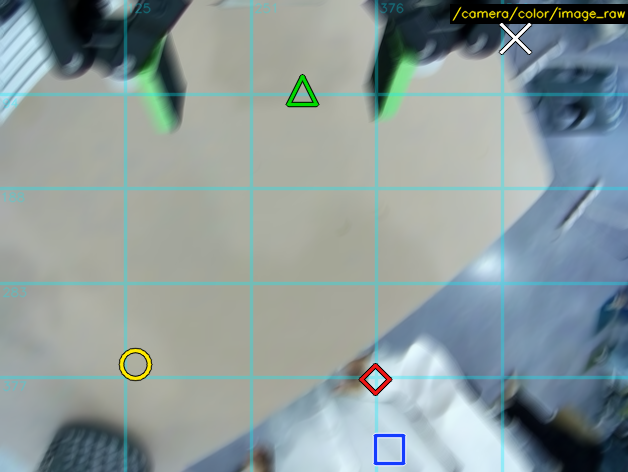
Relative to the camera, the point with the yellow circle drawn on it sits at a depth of 441 mm.
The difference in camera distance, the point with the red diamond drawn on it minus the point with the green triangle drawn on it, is 124 mm.
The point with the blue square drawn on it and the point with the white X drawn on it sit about 1807 mm from each other.
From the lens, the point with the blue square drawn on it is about 474 mm away.
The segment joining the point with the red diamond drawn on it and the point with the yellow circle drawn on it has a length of 367 mm.
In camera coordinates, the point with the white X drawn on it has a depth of 1385 mm.
